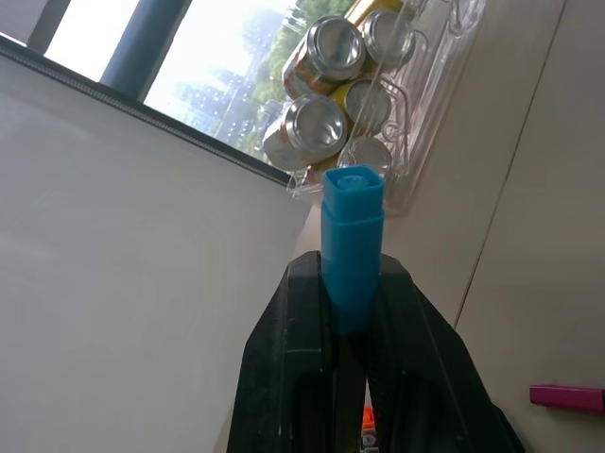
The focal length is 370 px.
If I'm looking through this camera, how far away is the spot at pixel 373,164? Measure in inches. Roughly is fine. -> 13 inches
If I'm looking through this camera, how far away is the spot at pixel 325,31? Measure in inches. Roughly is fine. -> 13 inches
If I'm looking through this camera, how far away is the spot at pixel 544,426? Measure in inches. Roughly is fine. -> 7 inches
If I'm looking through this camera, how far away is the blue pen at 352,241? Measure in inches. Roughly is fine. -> 3 inches
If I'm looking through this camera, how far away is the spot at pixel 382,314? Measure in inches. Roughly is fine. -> 3 inches
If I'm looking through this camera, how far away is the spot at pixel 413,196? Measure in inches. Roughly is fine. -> 14 inches
